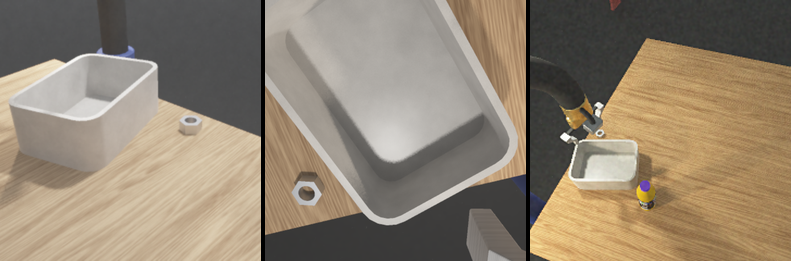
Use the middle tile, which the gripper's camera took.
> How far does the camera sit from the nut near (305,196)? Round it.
Around 0.36 m
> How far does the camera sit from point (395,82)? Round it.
Around 0.33 m
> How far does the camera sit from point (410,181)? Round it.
Around 0.34 m
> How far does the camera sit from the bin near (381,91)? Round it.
Around 0.33 m
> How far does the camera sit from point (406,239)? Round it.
Around 1.21 m
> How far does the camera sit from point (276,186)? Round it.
Around 0.37 m
